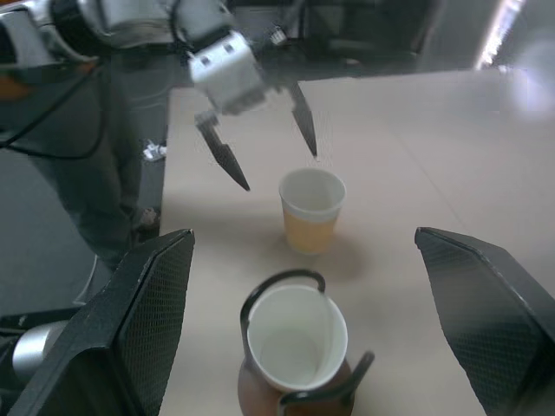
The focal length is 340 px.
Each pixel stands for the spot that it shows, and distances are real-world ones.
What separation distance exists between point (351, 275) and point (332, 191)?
0.319 feet

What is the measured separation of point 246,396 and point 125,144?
85.3cm

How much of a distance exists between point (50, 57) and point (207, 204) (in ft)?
0.76

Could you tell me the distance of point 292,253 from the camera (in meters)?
0.41

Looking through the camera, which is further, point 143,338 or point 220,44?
point 220,44

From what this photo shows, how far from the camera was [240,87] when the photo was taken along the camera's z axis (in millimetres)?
242

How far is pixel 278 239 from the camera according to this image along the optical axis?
41.9 cm

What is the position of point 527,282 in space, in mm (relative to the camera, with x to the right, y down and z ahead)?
(51, 15, 68)

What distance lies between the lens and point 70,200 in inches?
35.75

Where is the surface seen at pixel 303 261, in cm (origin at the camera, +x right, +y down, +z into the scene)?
(3.6, 6.2, 39.9)

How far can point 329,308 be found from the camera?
0.27 m

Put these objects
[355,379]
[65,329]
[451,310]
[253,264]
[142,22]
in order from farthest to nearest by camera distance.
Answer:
[253,264], [142,22], [355,379], [451,310], [65,329]

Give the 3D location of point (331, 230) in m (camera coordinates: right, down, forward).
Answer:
(0.065, 0.025, 0.383)

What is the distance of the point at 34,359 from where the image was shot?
1.212 ft

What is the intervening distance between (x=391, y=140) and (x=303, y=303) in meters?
0.39

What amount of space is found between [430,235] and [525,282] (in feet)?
0.10

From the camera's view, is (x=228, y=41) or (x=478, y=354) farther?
(x=228, y=41)

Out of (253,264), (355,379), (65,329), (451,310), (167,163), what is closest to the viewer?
(65,329)

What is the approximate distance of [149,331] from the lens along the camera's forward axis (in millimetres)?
68

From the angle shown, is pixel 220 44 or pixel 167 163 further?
pixel 167 163

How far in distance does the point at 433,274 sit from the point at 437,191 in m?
0.44

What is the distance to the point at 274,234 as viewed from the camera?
42.5cm

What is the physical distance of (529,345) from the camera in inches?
2.39
